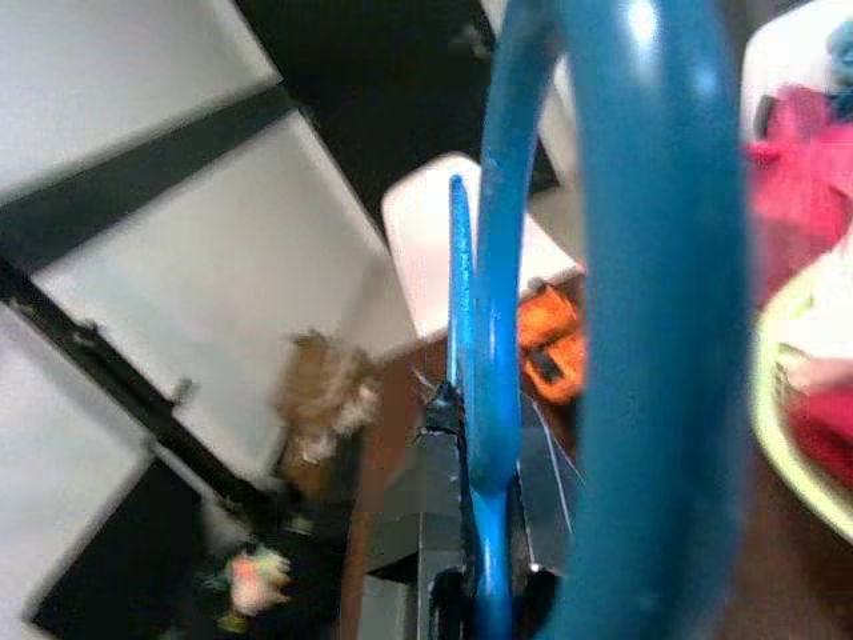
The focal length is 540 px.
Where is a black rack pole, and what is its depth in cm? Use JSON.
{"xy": [81, 343], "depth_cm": 116.2}
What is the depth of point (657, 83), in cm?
3.6
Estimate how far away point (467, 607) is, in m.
0.064
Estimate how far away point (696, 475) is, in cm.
3.8
